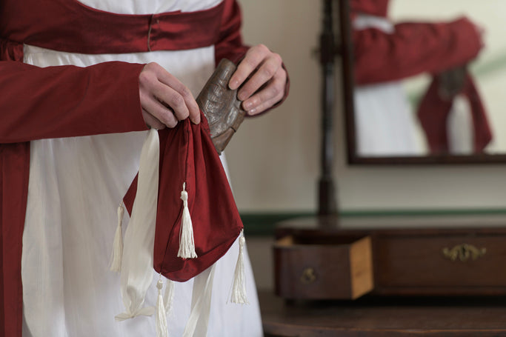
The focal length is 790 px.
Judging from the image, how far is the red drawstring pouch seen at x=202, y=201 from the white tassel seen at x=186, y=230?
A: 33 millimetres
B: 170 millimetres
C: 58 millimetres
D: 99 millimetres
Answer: C
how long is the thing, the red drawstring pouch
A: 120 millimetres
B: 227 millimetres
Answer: B
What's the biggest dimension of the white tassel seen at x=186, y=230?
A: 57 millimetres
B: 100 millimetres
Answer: B
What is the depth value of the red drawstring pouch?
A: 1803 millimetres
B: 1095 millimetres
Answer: B
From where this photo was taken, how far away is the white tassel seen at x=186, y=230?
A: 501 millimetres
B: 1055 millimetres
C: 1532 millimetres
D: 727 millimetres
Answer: B
